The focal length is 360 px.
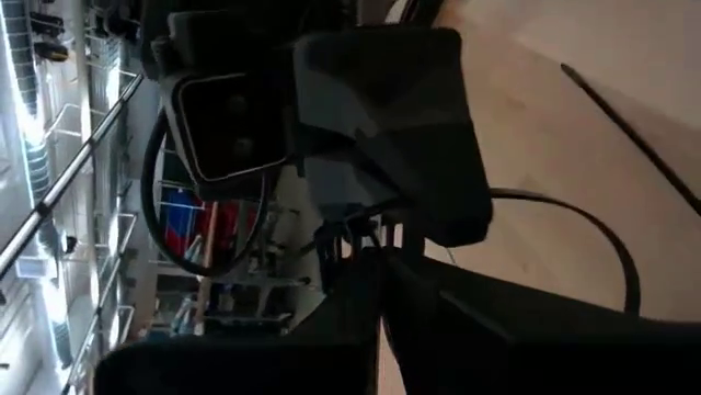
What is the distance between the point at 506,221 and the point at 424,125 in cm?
26.0

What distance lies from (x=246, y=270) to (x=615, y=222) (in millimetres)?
3660

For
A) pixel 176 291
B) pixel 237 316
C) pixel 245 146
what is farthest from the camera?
pixel 176 291

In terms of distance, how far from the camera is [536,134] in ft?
1.013

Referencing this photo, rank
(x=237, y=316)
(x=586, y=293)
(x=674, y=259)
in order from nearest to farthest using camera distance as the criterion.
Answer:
(x=674, y=259)
(x=586, y=293)
(x=237, y=316)

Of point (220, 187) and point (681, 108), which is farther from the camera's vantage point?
point (681, 108)

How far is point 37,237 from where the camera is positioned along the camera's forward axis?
13.041ft

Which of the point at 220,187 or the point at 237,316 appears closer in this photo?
the point at 220,187

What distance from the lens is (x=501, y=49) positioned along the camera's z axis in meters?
0.364

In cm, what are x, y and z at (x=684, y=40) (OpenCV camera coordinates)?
(20.3, -9.8, 21.6)

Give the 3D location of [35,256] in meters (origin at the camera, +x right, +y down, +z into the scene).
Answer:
(-3.709, 0.648, 4.103)

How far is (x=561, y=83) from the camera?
29.2 centimetres

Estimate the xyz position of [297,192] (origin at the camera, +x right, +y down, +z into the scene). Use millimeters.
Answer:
(-652, -96, 4185)

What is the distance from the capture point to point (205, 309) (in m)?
3.538

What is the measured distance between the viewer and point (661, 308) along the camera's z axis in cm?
20.5

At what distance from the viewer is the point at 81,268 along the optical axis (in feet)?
15.695

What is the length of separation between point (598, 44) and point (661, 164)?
0.107 metres

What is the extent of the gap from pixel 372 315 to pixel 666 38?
28.5 centimetres

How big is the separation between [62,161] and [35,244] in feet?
3.253

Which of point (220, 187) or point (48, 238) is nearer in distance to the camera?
point (220, 187)

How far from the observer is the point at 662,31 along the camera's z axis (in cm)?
22.8

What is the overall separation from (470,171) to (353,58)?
0.056 meters

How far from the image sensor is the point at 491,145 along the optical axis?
35.7 cm
